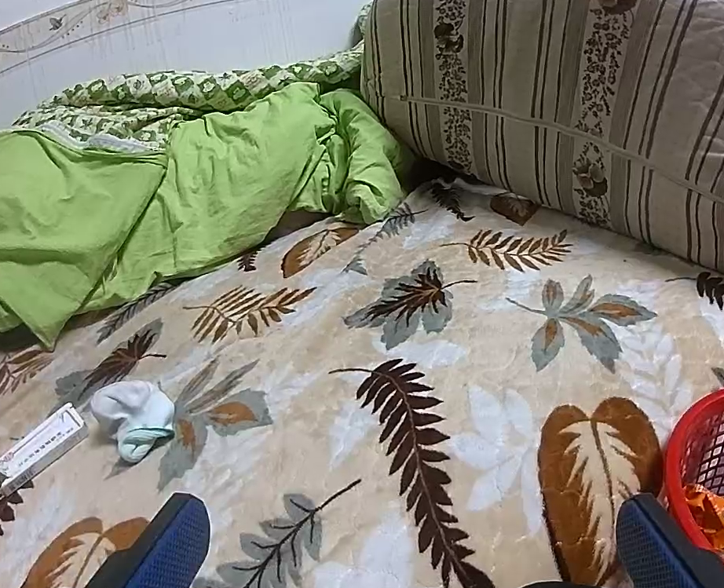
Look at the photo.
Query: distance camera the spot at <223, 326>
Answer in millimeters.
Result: 555 millimeters
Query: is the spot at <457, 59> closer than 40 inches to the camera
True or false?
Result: True
